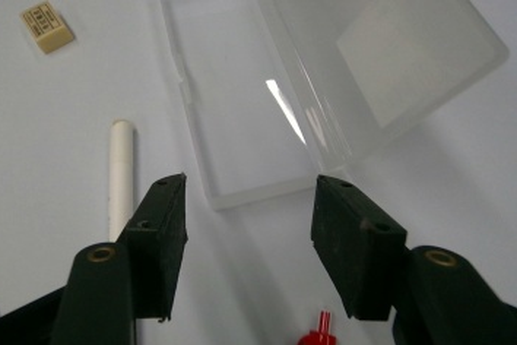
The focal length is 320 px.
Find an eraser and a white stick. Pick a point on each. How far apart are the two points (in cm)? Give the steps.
Eraser: pixel (47, 27), depth ≈ 21.5 cm
White stick: pixel (120, 171), depth ≈ 17.4 cm
Gap across the image ≈ 11.8 cm
Depth gap = 21.5 - 17.4 = 4.1 cm
Distance = √(gap across the image² + depth gap²) = √(11.8² + 4.1²) = 12.5 cm
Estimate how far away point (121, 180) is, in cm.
17.2
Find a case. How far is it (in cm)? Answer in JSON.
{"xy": [246, 110], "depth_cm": 19.4}
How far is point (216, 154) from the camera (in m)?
0.183
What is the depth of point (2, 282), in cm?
16.2
